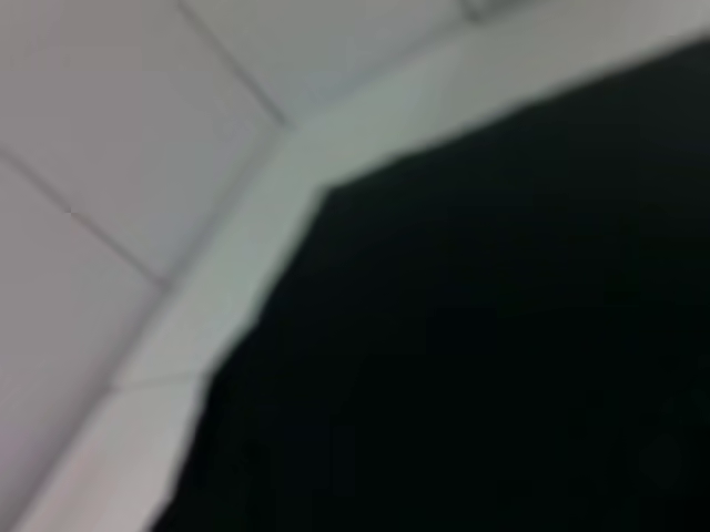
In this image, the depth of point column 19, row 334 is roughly 87.5 cm.
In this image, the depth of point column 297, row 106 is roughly 119.1 cm.
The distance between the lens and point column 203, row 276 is 102.4 cm.
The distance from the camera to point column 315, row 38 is 107.0 cm.
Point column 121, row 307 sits 97.3 cm from the camera.
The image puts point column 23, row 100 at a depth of 90.7 cm.
